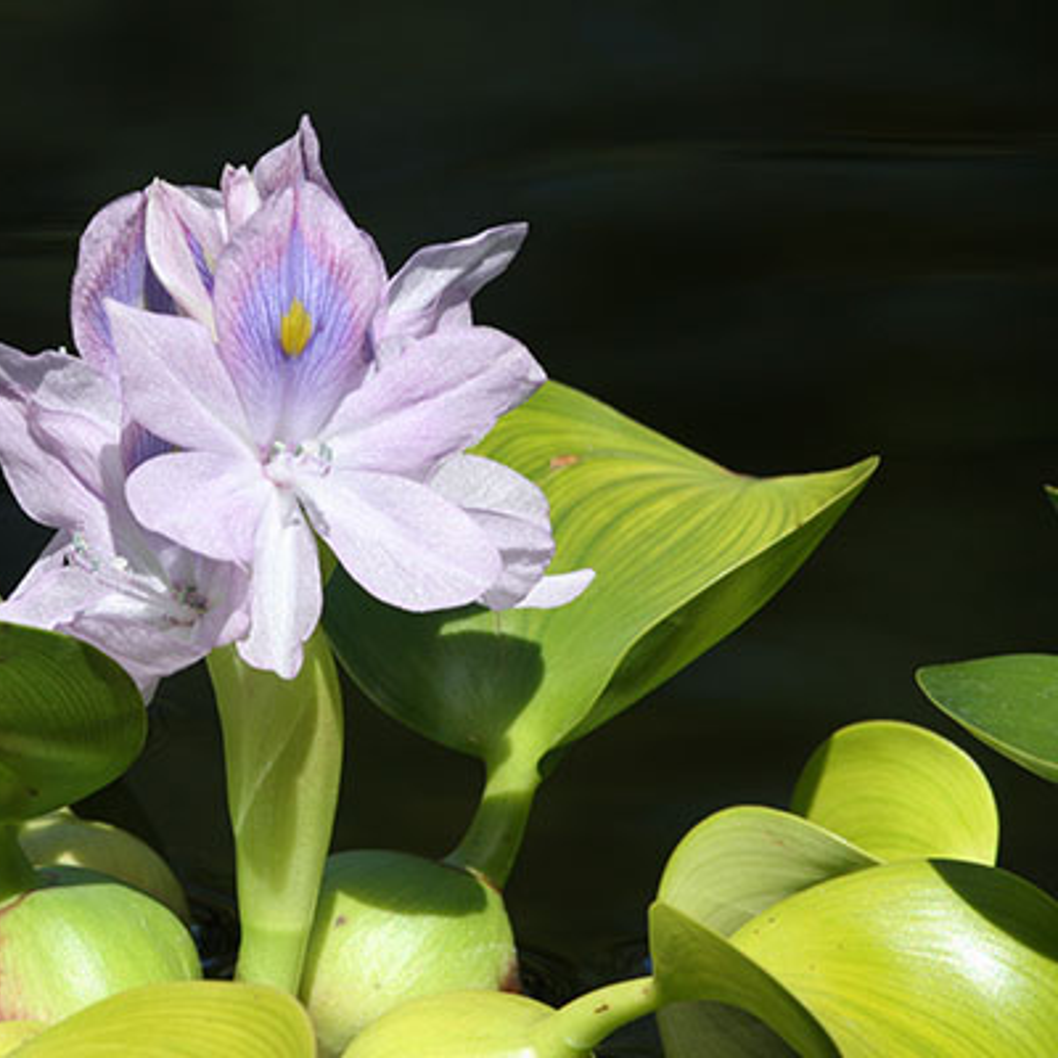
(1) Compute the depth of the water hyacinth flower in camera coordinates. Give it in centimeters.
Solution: Around 42.7 cm
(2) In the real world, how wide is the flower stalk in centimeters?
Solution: Around 1.5 cm
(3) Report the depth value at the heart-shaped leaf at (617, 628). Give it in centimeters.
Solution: Around 49.2 cm
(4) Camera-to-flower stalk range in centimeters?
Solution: Around 45.0 cm
